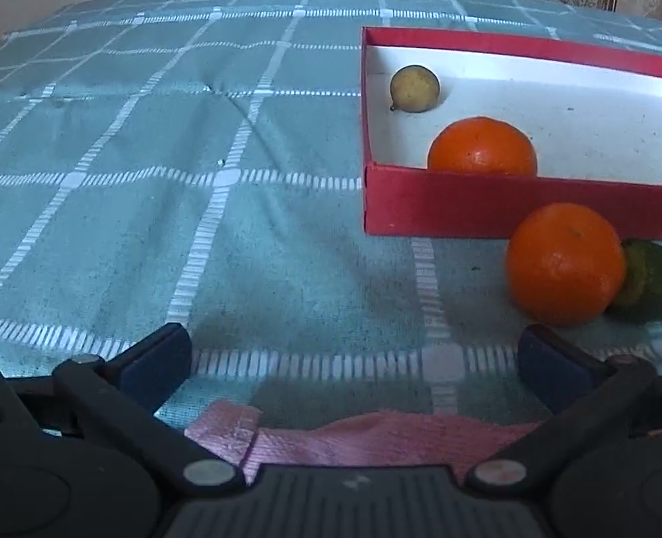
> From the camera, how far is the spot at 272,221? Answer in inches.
Somewhere near 8in.
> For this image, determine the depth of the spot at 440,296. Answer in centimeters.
Estimated at 18cm.
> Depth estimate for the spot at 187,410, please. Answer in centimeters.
Estimated at 14cm.
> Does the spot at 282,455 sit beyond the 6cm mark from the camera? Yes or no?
Yes
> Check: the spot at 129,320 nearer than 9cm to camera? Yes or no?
No
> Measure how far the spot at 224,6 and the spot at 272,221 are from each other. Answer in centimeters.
About 42cm, straight-line.
